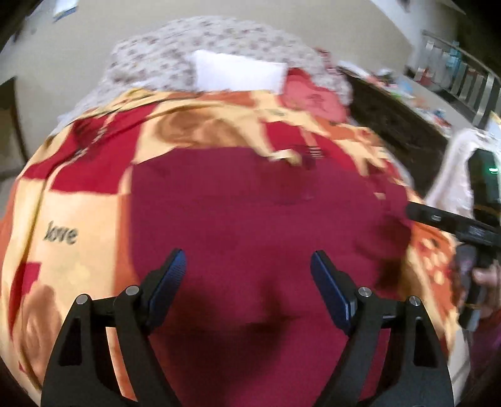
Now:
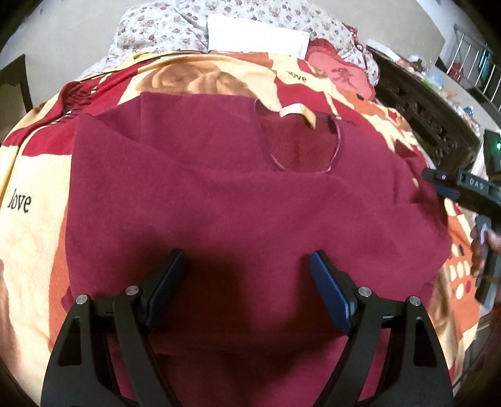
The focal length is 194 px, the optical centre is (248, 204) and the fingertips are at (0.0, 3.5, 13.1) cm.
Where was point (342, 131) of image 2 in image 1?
[319, 166]
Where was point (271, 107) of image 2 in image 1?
[260, 149]
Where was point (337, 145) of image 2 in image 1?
[315, 178]
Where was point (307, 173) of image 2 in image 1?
[292, 200]
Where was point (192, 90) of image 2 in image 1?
[197, 138]
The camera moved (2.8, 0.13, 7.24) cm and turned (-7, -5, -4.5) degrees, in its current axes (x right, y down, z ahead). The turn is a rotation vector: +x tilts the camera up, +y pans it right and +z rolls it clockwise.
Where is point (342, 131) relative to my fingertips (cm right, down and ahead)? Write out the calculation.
In image 1: (319, 166)
Lens distortion: too large to triangulate
Depth by eye ≈ 19.0 cm
Right of the camera ≈ 10.8 cm
Down from the camera ≈ -8.4 cm
From the fingertips = (right, down, depth) - fingertips = (10.8, -8.4, 19.0) - (0.0, 3.5, 13.1) = (10.8, -11.9, 5.9) cm
Would the fingertips close on that exact spot? no
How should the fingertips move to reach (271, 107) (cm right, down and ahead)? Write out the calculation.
In image 1: (260, 149)
Lens distortion: too large to triangulate
Depth by eye ≈ 28.2 cm
Right of the camera ≈ 3.8 cm
Down from the camera ≈ -15.7 cm
From the fingertips = (right, down, depth) - fingertips = (3.8, -15.7, 28.2) - (0.0, 3.5, 13.1) = (3.8, -19.2, 15.1) cm
Would the fingertips close on that exact spot? no
